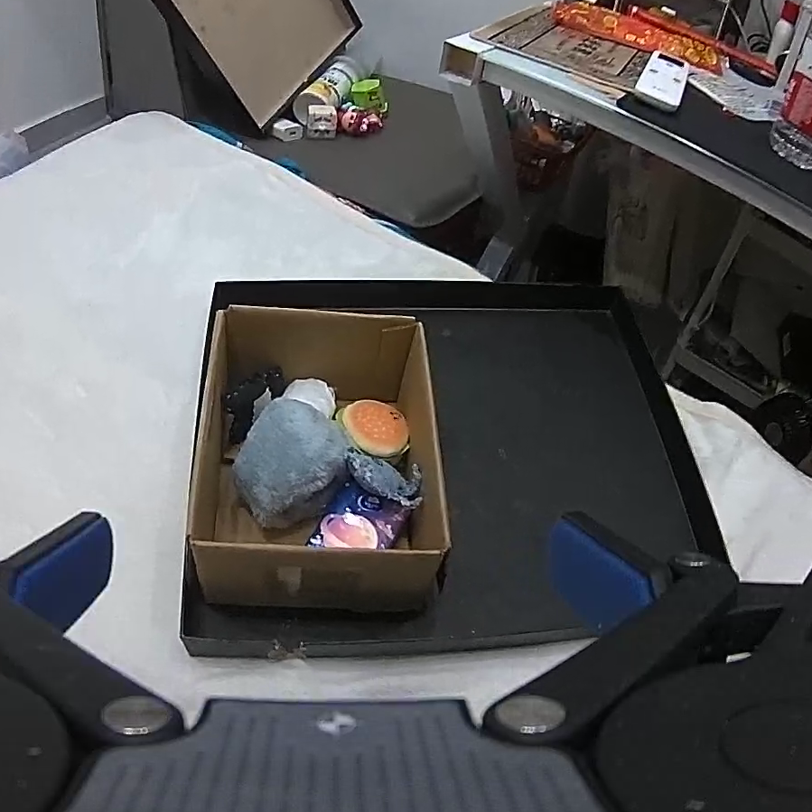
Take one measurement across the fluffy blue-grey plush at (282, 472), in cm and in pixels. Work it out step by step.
Real span ≈ 7.8 cm
Endpoints: (253, 516), (322, 415)
Span in pixels = √((322 − 253)² + (516 − 415)²) = 122 px
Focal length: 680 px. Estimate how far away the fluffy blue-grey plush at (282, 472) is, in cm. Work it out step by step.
Depth = focal length × real span ÷ span in pixels = 680 × 7.8 ÷ 122 = 43.5 cm
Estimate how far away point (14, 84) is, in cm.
146.9
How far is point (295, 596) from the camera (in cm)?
38.3
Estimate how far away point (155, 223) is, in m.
0.698
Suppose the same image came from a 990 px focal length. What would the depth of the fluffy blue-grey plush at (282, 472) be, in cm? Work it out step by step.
Depth = focal length × real span ÷ span in pixels = 990 × 7.8 ÷ 122 = 63.3 cm
